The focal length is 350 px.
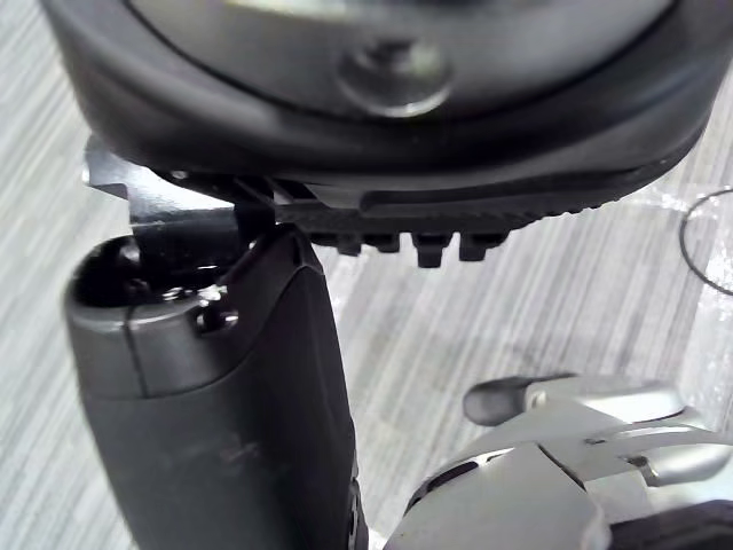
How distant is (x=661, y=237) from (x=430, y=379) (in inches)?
17.81

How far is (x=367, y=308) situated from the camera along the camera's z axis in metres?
0.61

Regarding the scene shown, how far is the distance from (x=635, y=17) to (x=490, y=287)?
0.57 m

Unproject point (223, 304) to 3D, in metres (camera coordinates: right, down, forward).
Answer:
(-0.019, 0.003, 0.045)

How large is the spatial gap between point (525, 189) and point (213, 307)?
0.157ft

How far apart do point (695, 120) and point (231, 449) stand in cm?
7.6

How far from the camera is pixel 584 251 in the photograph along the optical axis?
586 mm

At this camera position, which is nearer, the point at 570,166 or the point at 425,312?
the point at 570,166

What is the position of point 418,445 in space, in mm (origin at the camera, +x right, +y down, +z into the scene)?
(73, 268, 560)

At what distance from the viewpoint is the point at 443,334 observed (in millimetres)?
588

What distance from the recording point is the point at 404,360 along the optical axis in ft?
1.93

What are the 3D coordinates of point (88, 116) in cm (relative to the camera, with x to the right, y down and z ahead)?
(-3.7, -2.1, 4.5)

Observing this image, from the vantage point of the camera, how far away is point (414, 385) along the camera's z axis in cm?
57.8

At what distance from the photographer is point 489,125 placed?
0.145ft

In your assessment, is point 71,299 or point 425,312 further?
point 425,312

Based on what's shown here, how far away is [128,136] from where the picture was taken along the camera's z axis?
4.5cm

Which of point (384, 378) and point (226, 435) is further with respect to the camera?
point (384, 378)

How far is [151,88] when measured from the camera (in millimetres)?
40

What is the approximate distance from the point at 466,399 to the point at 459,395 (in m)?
0.01

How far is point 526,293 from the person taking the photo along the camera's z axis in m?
0.58

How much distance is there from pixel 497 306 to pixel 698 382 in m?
0.32
